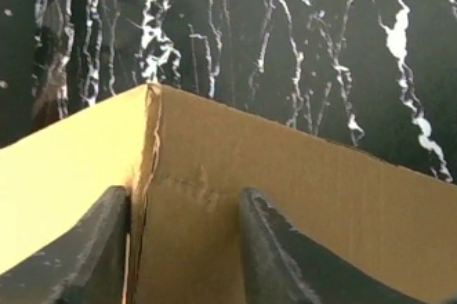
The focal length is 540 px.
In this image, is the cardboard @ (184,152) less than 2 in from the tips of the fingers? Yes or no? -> yes
